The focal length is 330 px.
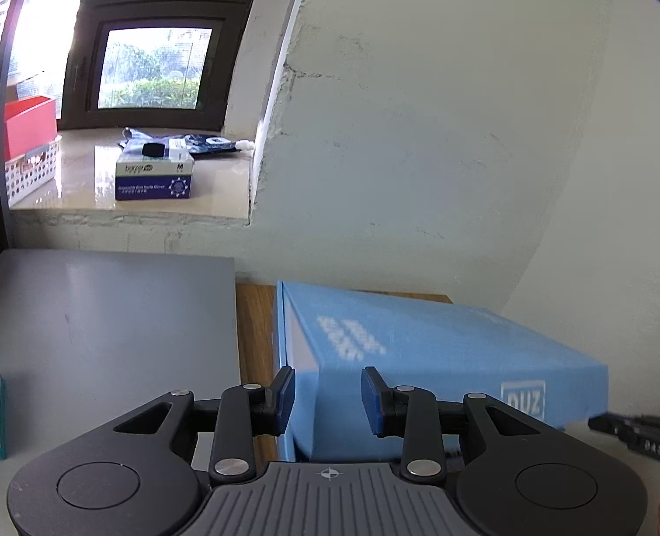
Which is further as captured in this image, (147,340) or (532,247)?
(532,247)

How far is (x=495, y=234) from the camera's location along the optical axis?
22.16 inches

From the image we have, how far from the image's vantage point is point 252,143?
81.1cm

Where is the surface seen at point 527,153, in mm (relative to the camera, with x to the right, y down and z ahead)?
(352, -212, 486)

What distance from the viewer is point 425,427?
0.07 metres

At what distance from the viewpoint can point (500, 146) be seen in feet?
1.54

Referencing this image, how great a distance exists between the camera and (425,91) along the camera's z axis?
404mm

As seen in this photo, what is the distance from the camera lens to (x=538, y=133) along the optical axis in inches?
18.44

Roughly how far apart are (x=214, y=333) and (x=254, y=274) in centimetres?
18.7

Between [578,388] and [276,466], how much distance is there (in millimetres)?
255

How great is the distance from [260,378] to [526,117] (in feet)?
1.89

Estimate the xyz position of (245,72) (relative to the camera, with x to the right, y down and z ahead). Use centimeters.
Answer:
(-30.0, -70.7, 100.1)

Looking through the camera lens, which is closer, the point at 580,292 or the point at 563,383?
the point at 563,383

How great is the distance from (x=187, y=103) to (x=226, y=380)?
1.20m

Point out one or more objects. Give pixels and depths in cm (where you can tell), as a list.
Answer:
- glove box (155,178): 43.2 cm
- white basket (26,171)
- blue DUZ box (442,365)

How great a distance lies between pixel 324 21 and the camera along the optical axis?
32.9 cm

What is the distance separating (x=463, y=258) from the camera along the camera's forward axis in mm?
575

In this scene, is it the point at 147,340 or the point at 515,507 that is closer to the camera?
the point at 515,507
